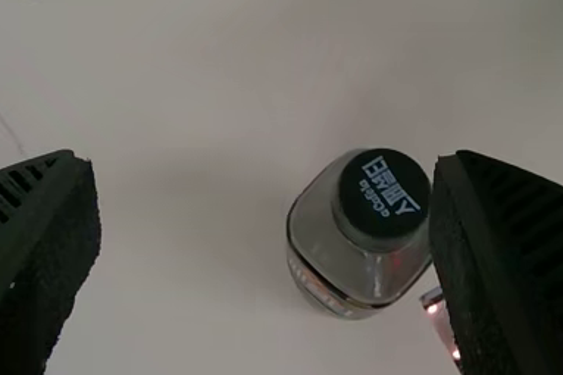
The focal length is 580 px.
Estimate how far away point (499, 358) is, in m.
0.08
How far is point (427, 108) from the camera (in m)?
0.42
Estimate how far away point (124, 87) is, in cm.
42.2
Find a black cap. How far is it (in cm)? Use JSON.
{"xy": [382, 186], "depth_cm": 22.6}
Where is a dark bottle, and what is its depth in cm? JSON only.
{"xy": [356, 225], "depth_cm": 22.0}
